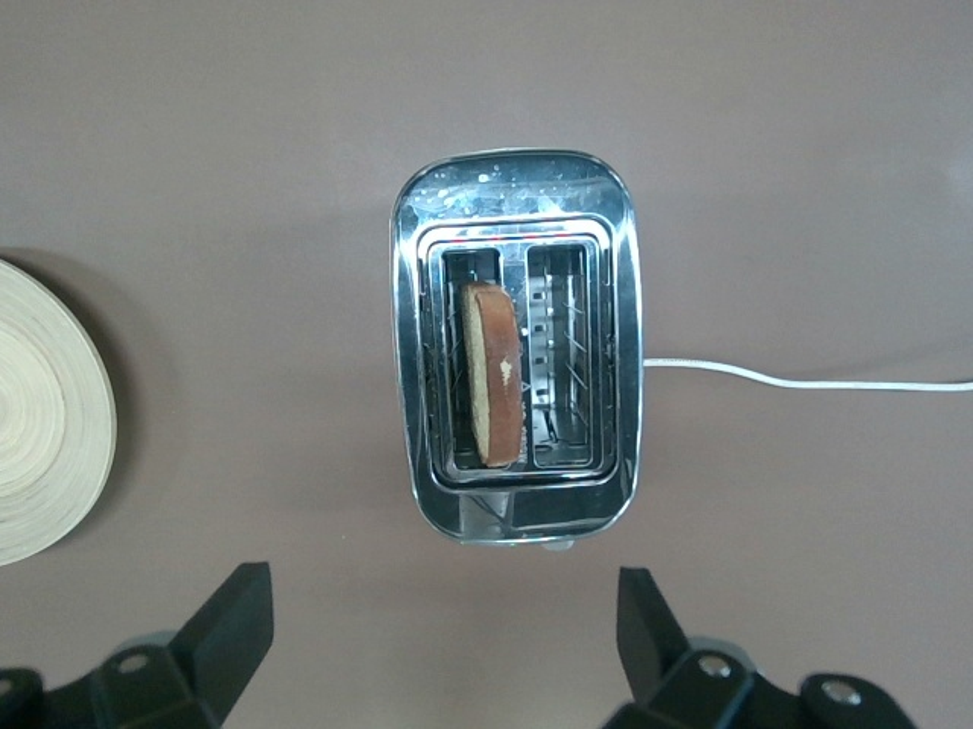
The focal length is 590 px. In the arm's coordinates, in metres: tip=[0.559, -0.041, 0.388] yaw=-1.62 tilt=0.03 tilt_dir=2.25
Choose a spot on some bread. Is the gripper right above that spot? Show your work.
Bread: pixel (491, 334)
Going straight down, the gripper lands at: (475, 425)
Error right in the image: about 0.011 m
Error up in the image: about 0.057 m
Image right, in the arm's axes = (cos(yaw), sin(yaw)) = (cos(-1.62), sin(-1.62)) = (-0.049, -0.999)
Image up, in the arm's axes = (-sin(yaw), cos(yaw)) = (0.999, -0.049)
Move = error right * image right + error up * image up = 0.011 * (-0.049, -0.999) + 0.057 * (0.999, -0.049) = (0.056, -0.014) m
Goal = tip + move = (0.559, -0.041) + (0.056, -0.014) = (0.615, -0.055) m
Distance to move = sqrt(0.056^2 + (-0.014)^2) = 0.058 m
Lined up (within 0.02 m)? 0.058 >= 0.02, so no
